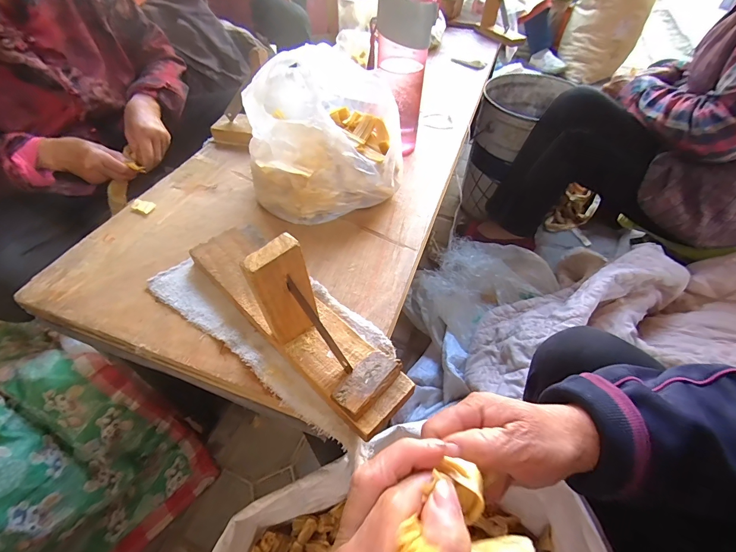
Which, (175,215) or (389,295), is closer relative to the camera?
(389,295)

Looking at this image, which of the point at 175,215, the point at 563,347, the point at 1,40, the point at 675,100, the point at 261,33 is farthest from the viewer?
the point at 261,33

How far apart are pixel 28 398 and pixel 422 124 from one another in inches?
30.74

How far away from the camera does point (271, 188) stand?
0.445m

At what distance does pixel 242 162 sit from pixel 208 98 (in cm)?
48.4

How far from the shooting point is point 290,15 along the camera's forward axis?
1061 mm

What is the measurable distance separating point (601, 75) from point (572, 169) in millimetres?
1822

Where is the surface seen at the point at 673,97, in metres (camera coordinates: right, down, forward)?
(0.596, -0.347, 0.695)

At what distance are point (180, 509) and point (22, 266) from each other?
0.481 meters

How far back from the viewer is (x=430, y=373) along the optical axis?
0.786 metres

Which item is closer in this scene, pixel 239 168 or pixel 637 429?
pixel 637 429

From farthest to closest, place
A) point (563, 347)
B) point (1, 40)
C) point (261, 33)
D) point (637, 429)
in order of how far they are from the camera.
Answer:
point (261, 33)
point (1, 40)
point (563, 347)
point (637, 429)

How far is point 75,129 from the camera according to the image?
654 mm

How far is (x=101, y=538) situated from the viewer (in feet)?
1.954

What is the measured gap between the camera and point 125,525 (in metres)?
0.615

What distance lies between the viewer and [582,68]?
2.079 meters

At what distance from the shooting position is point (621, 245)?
1125mm

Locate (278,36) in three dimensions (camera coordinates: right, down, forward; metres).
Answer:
(-0.298, -0.797, 1.187)

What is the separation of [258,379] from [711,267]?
0.879m

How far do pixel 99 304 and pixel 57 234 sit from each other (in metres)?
0.313

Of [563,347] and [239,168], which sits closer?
[563,347]

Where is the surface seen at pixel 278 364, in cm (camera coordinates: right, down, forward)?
(-8.1, 8.0, 32.4)

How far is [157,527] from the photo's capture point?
0.627 m
